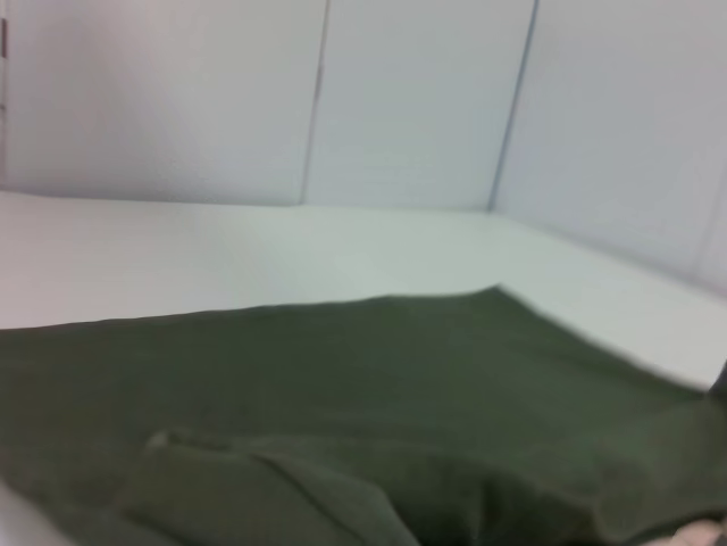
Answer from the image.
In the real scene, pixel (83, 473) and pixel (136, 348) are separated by fifteen centimetres, point to point.
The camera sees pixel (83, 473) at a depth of thirty-three centimetres.
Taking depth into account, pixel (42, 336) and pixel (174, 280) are seventeen centimetres apart.
